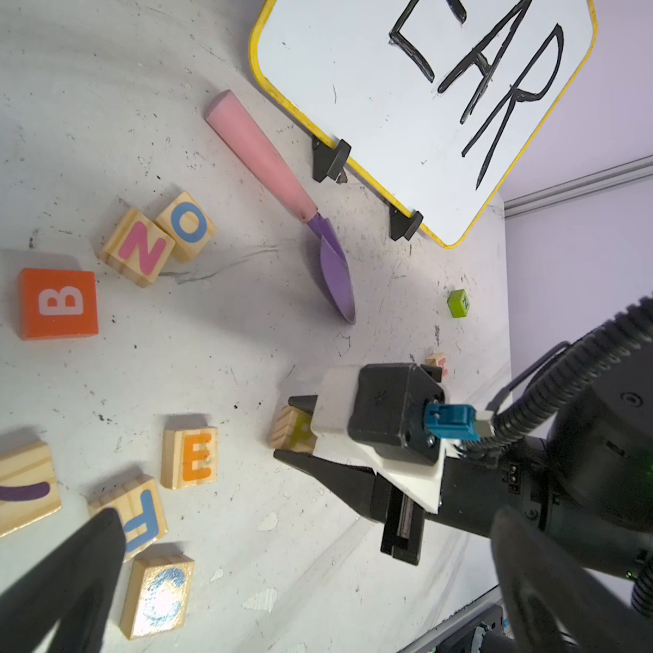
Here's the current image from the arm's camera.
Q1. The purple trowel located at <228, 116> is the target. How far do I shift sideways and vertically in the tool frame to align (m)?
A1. 0.057 m to the left, 0.093 m up

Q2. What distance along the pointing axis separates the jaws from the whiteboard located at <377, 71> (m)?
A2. 0.315 m

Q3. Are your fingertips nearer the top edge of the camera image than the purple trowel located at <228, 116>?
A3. No

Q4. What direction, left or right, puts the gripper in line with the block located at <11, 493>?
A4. Left

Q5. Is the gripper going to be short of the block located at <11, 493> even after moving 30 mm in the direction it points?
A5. Yes

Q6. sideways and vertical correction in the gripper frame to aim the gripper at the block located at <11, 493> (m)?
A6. 0.126 m to the left, 0.040 m down

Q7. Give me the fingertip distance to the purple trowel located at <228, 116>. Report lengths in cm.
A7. 24.8 cm

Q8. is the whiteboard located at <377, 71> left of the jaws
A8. No

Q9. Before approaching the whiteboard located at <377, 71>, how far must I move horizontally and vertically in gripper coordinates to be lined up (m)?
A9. 0.057 m to the right, 0.127 m up

